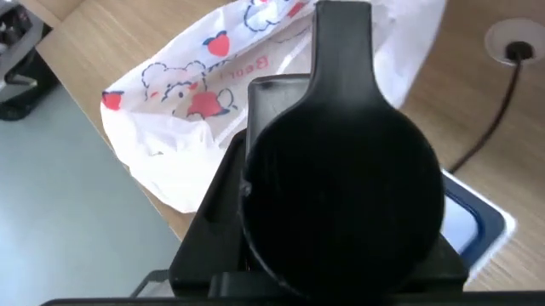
Identify the one closer to the camera: point column 38, row 172 or point column 430, row 132. Point column 430, row 132.
Say the depth of point column 467, row 161. Give it in cm. 26.4 centimeters.
Range to point column 31, row 246? Give it in cm. 116.5 centimeters.
